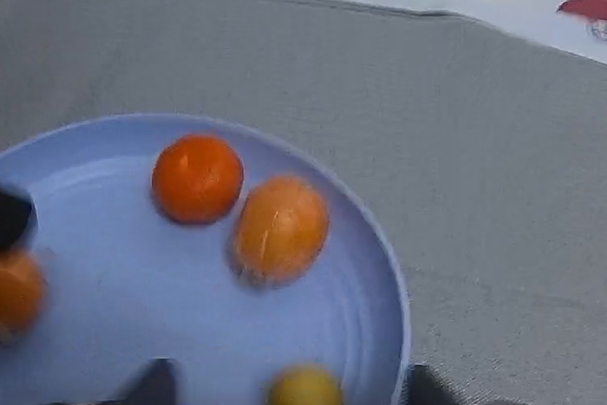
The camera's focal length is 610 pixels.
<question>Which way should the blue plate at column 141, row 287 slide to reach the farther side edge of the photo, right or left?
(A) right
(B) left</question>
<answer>A</answer>
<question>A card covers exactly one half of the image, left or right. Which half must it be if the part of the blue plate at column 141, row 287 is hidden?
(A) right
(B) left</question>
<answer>B</answer>
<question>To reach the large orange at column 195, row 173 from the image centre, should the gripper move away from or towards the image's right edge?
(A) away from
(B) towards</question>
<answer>A</answer>
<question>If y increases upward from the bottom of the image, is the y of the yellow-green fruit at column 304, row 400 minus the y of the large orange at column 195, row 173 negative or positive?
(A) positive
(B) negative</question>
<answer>B</answer>
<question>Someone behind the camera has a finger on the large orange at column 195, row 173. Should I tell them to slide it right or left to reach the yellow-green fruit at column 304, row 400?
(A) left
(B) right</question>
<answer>B</answer>
